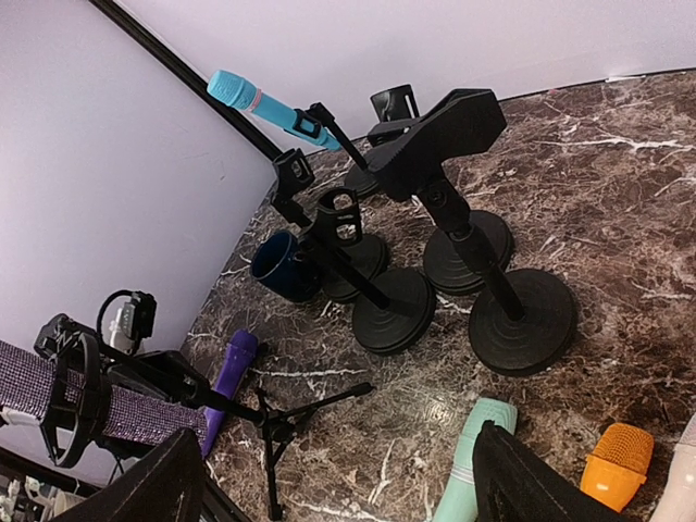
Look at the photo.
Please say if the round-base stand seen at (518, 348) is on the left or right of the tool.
right

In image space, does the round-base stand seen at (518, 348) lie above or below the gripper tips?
above

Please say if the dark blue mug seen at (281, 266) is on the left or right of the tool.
left

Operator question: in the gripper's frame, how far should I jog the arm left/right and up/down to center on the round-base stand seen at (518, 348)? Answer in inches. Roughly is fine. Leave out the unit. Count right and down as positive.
[6, 4]

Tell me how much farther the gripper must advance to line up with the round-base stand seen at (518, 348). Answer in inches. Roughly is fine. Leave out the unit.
7

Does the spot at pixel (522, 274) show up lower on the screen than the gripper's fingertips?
no

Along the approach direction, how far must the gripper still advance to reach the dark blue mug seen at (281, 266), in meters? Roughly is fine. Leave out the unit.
0.40

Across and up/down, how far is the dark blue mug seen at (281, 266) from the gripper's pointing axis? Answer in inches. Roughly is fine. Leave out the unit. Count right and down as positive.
[-3, 6]

